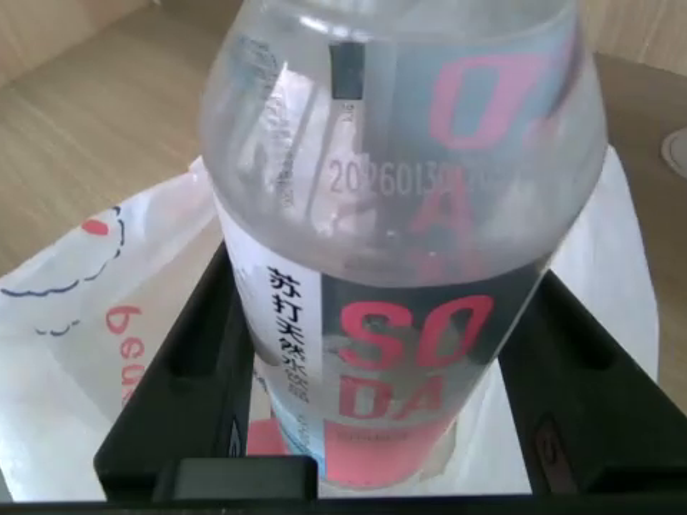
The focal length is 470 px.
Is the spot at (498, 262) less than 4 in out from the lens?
Yes

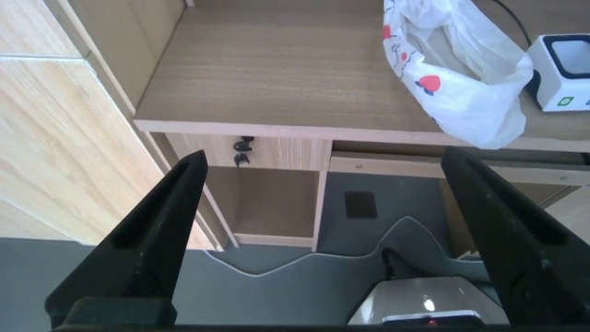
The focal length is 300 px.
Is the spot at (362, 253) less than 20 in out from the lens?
No

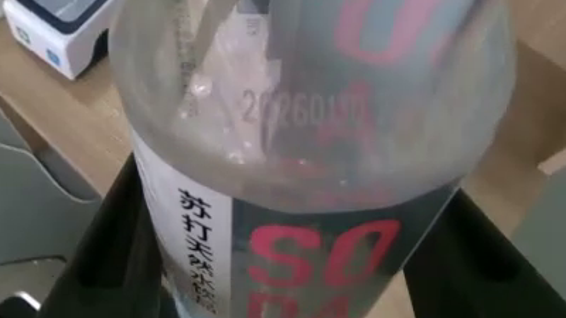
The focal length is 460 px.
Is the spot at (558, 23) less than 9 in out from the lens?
No

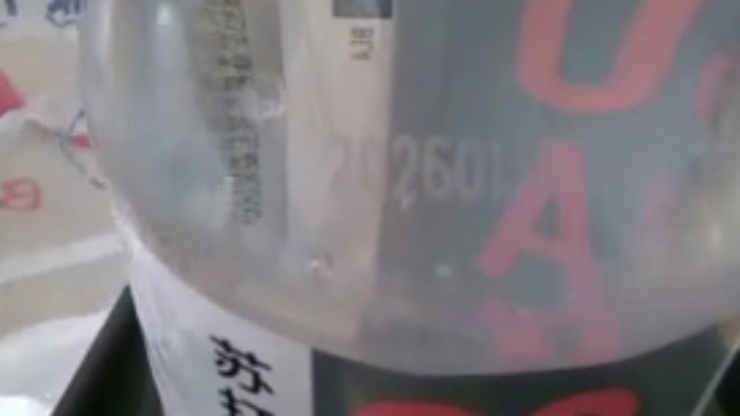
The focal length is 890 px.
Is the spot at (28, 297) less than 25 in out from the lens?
Yes

